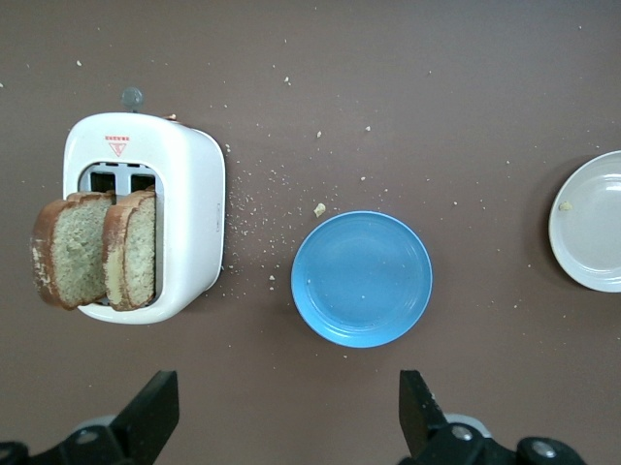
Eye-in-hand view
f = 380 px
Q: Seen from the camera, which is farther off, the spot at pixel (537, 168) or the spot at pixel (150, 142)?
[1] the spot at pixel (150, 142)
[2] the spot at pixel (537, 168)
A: 2
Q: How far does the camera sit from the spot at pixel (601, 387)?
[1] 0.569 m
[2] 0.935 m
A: 1
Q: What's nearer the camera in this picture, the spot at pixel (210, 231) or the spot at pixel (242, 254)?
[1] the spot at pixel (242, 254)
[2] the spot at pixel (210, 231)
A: 2
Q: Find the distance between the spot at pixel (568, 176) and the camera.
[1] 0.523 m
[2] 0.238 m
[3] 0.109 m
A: 1
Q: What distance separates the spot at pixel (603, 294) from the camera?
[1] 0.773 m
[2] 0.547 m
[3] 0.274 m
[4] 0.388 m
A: 2
